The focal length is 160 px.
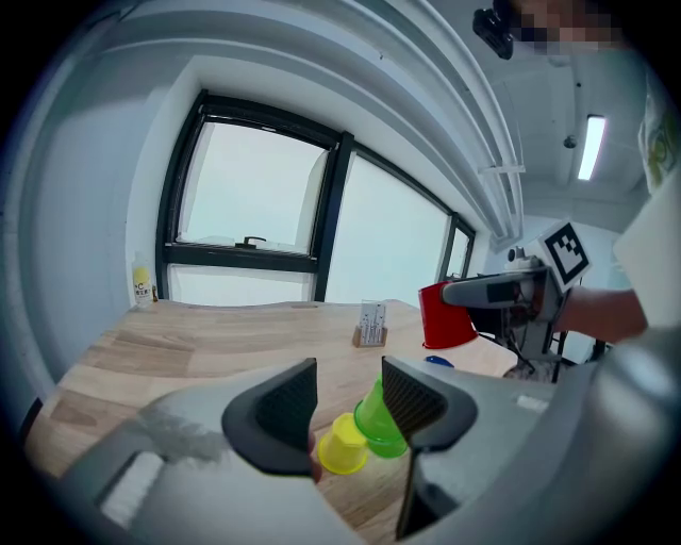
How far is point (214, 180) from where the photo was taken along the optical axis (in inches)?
25.37

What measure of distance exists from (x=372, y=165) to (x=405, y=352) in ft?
4.101

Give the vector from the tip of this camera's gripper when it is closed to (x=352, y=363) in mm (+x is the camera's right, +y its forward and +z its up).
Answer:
(15, 276, -171)

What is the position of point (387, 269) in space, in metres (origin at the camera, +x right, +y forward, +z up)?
(0.390, 1.398, 0.062)

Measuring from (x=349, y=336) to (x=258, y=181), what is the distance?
0.925 metres

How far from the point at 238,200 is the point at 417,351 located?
42.94 inches

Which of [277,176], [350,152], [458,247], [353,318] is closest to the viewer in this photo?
[353,318]

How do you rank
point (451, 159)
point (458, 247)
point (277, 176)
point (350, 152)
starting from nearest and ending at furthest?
1. point (277, 176)
2. point (350, 152)
3. point (451, 159)
4. point (458, 247)

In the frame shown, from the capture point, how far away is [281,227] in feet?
2.973

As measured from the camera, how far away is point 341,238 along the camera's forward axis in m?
1.099

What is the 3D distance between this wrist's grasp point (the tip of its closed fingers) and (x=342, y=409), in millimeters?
237

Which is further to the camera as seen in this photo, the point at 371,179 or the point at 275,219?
the point at 371,179

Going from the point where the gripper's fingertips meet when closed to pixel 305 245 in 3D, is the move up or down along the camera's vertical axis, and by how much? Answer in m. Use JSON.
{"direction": "up", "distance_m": 0.254}

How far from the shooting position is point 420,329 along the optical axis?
0.652 m

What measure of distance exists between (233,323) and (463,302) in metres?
0.573

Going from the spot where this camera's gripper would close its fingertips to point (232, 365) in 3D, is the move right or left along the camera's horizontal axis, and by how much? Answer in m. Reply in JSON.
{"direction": "left", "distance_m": 0.253}

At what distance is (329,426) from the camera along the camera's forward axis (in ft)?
0.687

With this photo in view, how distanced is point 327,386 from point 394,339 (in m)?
0.328

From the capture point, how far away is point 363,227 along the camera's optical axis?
1170 millimetres

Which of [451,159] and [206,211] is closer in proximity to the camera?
[206,211]

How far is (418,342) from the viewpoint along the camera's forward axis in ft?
1.764

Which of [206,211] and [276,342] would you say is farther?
[206,211]

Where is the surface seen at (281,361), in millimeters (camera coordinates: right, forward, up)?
(-149, 345, -202)

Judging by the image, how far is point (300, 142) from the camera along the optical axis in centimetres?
78.2

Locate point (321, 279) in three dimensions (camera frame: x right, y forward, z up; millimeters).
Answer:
(-137, 995, -16)

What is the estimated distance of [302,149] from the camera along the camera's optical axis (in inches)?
31.76

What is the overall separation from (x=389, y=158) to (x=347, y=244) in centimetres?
75.0
